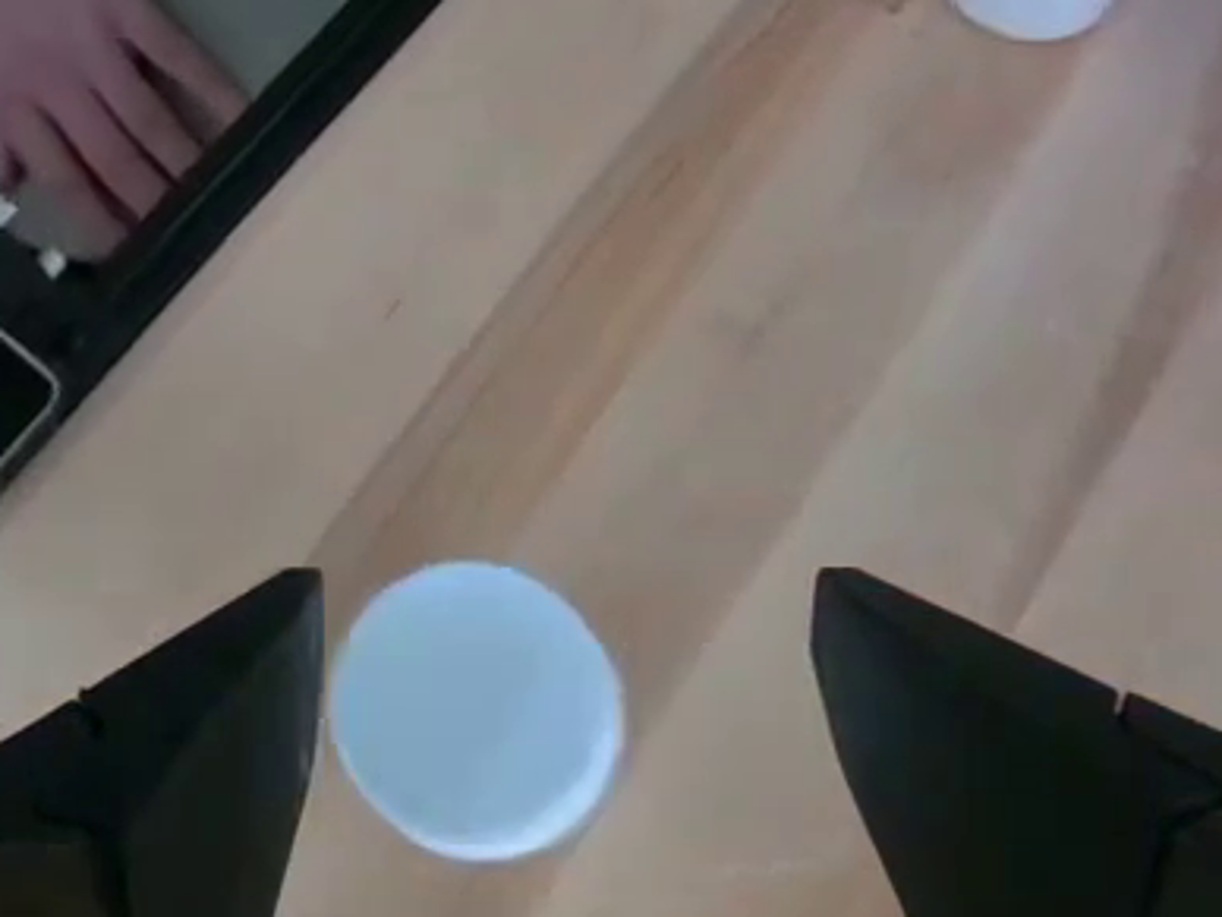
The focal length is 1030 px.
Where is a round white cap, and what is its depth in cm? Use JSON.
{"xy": [473, 707], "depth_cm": 14.1}
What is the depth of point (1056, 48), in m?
0.242
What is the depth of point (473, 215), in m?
0.237
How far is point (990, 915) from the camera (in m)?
0.076
